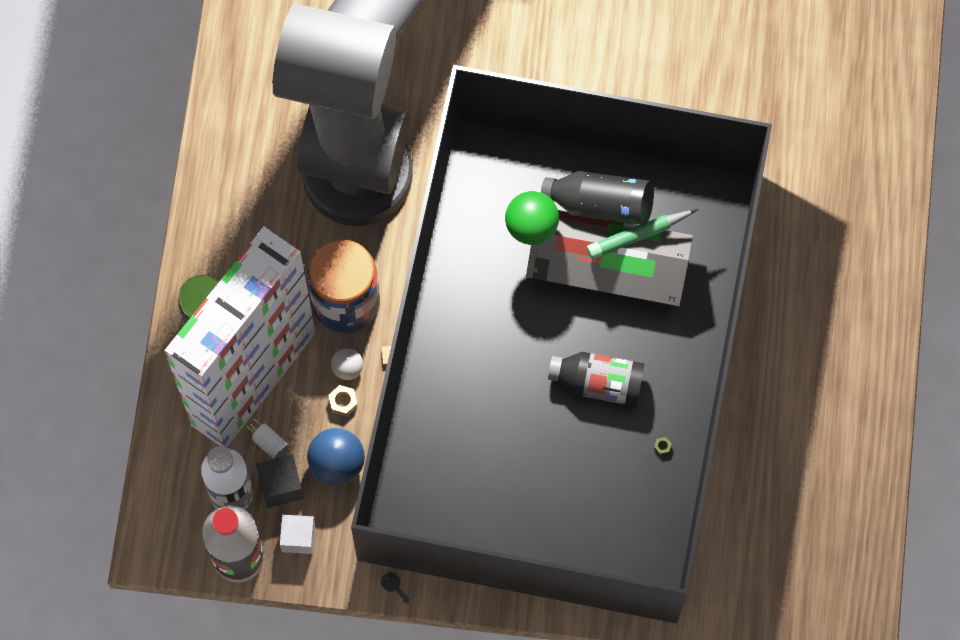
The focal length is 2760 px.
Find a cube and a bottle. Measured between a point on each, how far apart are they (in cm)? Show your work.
Cube: at (279, 481), depth: about 337.6 cm
Bottle: at (602, 196), depth: about 339.4 cm
Gap across the image: about 52.9 cm
Depth gap = 339.4 - 337.6 = 1.8 cm
Total distance = sqrt(gap across the image^2 + depth gap^2) = sqrt(52.9^2 + 1.8^2) = 52.9 cm
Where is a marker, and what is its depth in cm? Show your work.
Position in the image: (636, 234)
Edge pixels: (588, 253), (698, 209)
Size in pixels = sqrt((698 - 588)^2 + (253 - 209)^2) = 118 px
True size: about 15.2 cm
Distance from the camera = focal length * true size / size in pixels = 2760 * 15.2 / 118 = 355.5 cm
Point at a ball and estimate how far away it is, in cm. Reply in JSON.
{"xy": [347, 364], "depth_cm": 343.1}
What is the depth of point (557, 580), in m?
3.277
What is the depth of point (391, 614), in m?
3.372
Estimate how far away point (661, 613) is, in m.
3.333
